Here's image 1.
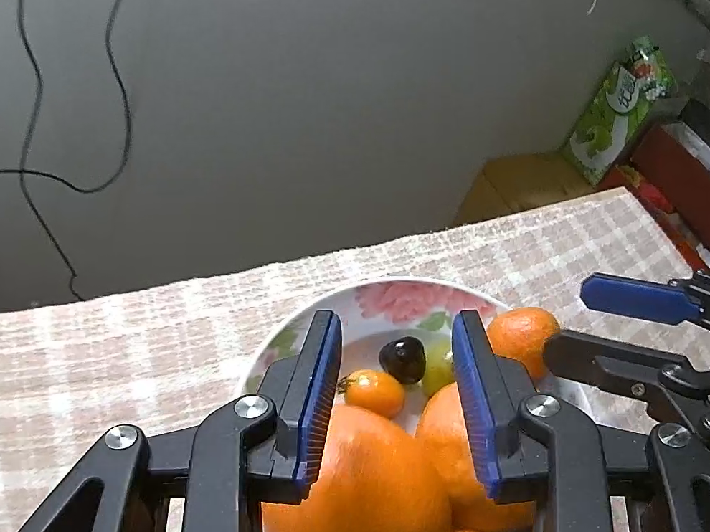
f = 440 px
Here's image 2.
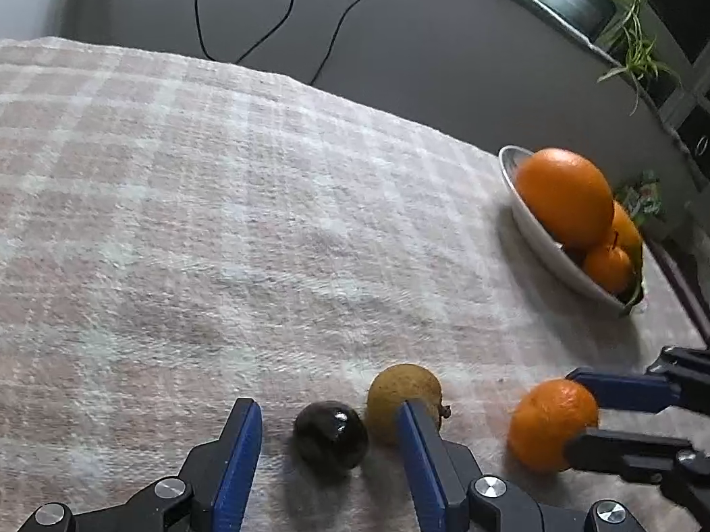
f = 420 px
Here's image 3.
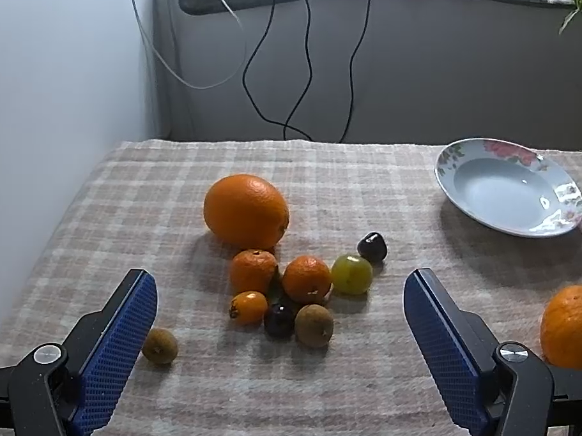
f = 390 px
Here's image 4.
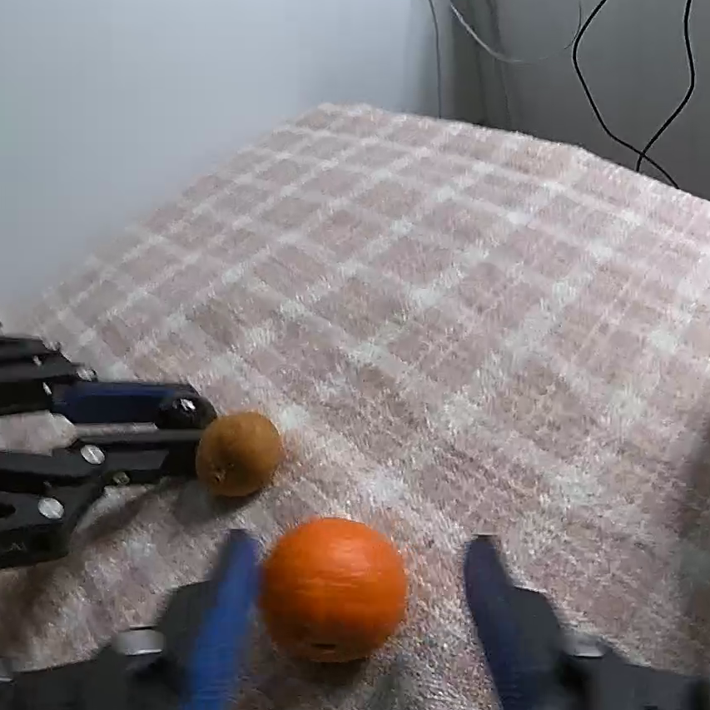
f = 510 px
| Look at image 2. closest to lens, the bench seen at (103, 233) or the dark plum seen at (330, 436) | the dark plum |
